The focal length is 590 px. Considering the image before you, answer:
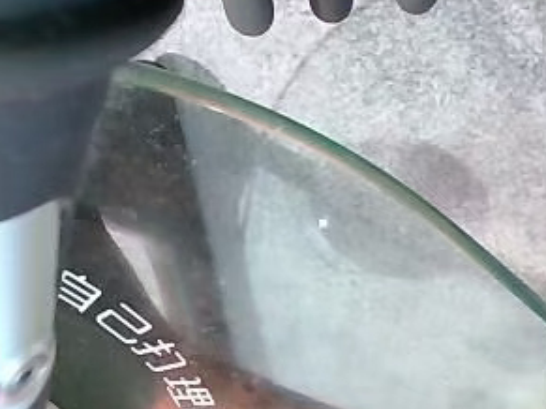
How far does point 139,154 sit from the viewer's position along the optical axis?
25.5 centimetres

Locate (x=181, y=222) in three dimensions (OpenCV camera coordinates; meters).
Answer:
(-0.039, 0.007, 0.273)

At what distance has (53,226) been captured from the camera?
2.50 inches

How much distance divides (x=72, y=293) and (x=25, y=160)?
272mm

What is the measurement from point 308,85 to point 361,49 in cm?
7.6

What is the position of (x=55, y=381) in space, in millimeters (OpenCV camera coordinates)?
(-114, 94, 355)

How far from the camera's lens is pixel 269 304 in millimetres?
296

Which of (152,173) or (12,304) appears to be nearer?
(12,304)

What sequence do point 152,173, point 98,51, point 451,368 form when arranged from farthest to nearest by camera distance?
point 451,368
point 152,173
point 98,51

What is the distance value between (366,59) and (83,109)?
59.2 cm

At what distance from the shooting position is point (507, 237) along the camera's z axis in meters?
0.72

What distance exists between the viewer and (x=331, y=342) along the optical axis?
30.6 centimetres

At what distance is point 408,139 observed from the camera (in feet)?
2.19

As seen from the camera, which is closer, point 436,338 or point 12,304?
point 12,304

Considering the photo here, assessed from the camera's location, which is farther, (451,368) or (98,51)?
(451,368)

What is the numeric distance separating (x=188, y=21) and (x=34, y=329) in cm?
62.3

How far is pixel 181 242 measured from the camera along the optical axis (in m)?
0.28

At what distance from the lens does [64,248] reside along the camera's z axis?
11.74 inches

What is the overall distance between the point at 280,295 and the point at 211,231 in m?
0.05

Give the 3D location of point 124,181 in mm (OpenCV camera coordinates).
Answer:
(-62, -11, 266)

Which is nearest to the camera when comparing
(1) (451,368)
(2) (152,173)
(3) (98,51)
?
(3) (98,51)

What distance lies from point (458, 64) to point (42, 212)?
23.40 inches

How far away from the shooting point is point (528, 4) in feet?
1.76
